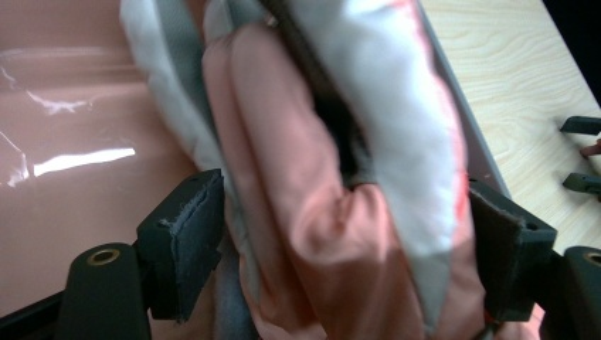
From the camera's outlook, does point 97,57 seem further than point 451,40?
No

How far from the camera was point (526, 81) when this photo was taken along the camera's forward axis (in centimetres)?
40.5

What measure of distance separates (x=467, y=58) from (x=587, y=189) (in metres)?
0.209

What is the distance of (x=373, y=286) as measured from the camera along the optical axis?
6.9cm

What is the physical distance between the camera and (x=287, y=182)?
2.97 inches

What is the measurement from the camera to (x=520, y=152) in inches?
13.30

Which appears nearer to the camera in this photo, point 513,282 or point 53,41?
point 513,282

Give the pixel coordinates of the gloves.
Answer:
(340,197)

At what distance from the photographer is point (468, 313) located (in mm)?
70

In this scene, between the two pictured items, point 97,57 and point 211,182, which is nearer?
point 211,182

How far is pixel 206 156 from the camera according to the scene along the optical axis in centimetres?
9.6

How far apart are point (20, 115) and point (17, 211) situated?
1.66 inches

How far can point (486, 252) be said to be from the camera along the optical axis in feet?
0.248

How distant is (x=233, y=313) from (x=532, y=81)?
0.477 meters

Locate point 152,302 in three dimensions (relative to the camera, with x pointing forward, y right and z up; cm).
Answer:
(7.0, -3.4, -3.0)

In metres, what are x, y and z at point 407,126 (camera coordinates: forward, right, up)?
(0.069, 0.024, 0.010)

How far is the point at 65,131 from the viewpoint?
13.9 cm
